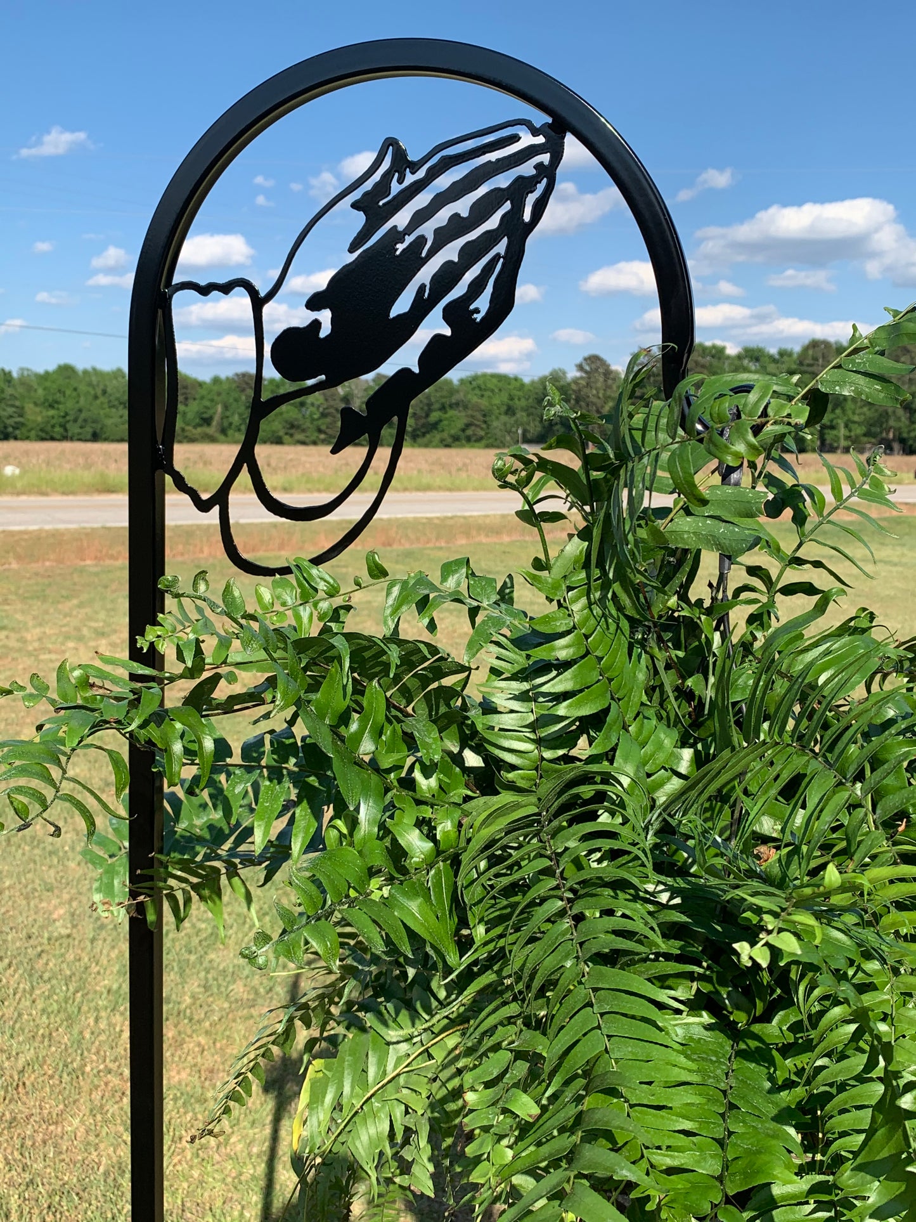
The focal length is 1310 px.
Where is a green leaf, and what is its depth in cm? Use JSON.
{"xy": [710, 534], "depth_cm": 90.0}
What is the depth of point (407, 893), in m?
0.85
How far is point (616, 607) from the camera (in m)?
0.96
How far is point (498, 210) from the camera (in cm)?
110.9
